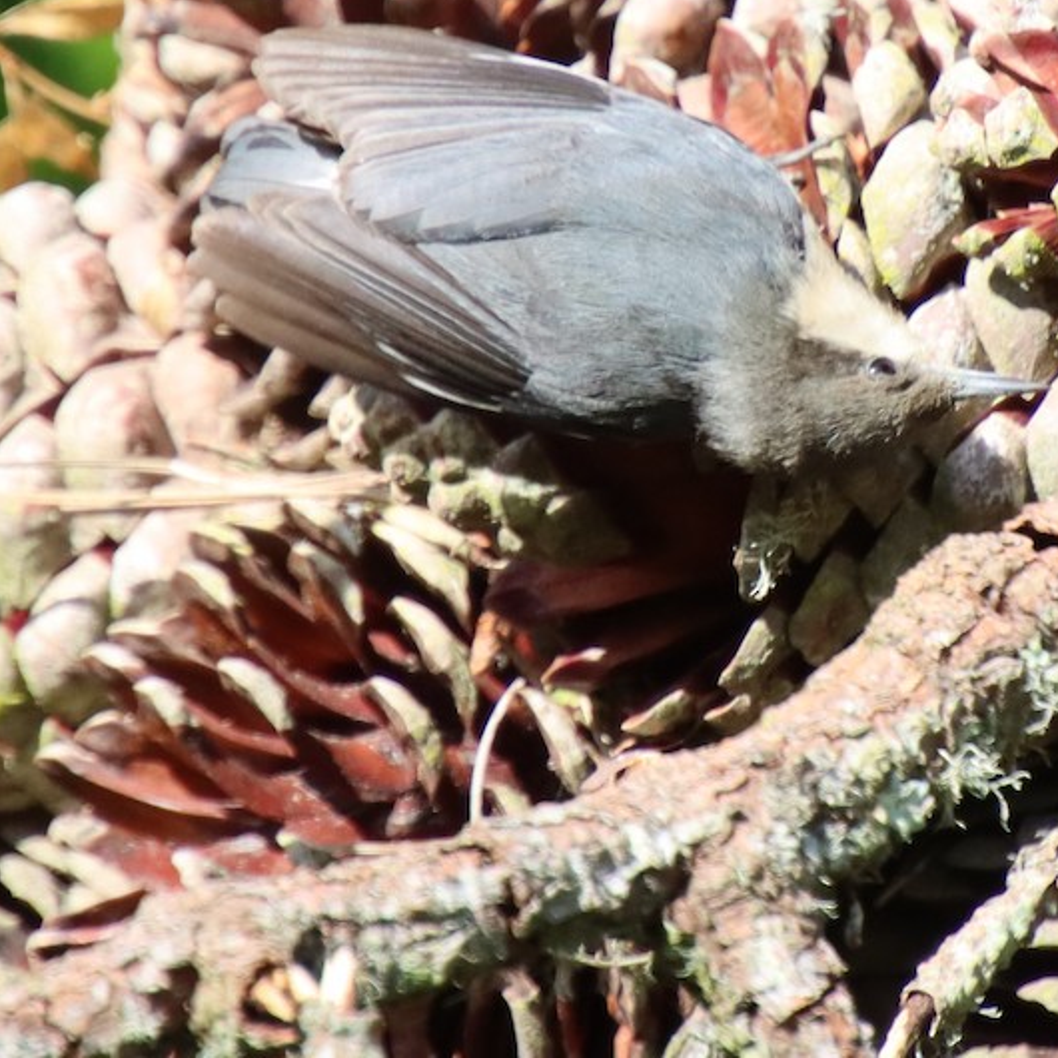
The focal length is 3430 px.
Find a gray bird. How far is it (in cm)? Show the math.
Pixel: (545, 256)
Edges: (230, 148), (1035, 386)
Size in pixels = sqrt((1035 - 230)^2 + (386 - 148)^2) = 839 px
Physical size: about 9.6 cm
Distance = focal length * physical size / size in pixels = 3430 * 9.6 / 839 = 39.2 cm
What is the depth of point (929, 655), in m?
0.305
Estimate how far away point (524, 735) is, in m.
0.368
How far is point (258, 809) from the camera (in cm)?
36.3
